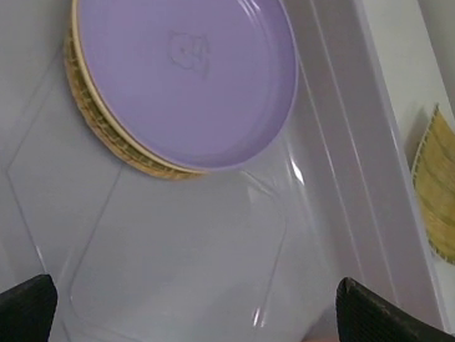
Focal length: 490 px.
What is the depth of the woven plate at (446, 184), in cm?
73.0
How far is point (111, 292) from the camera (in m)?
0.382
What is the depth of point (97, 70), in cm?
34.4
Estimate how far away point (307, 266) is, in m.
0.526
